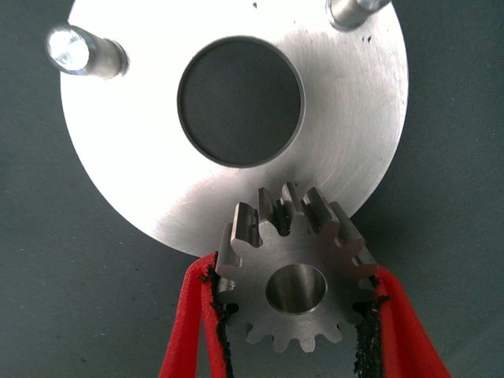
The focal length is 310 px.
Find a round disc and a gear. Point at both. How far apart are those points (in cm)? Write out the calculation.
Round disc: at (172, 190), depth ≈ 12.7 cm
Gear: at (320, 261), depth ≈ 7.5 cm
Offset across the image ≈ 5.4 cm
Depth offset = 12.7 − 7.5 = 5.2 cm
Straight-line distance = √(offset across the image² + depth offset²) = √(5.4² + 5.2²) = 7.5 cm
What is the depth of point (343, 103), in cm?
12.3
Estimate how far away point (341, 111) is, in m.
0.12
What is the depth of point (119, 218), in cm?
13.5
